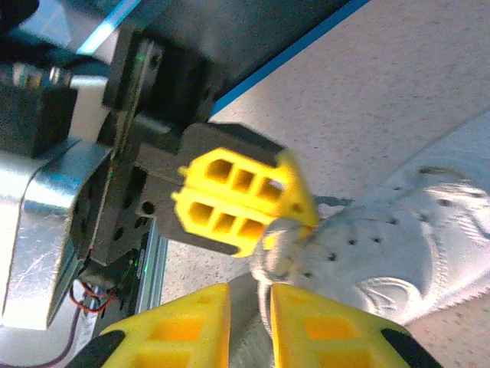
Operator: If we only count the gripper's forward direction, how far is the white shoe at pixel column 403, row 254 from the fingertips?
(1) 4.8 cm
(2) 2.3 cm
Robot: (1) 4.8 cm
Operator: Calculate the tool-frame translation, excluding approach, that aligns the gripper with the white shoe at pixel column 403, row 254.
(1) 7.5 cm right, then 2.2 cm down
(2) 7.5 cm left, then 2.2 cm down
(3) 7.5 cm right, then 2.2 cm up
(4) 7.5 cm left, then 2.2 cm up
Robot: (1) 7.5 cm right, then 2.2 cm down
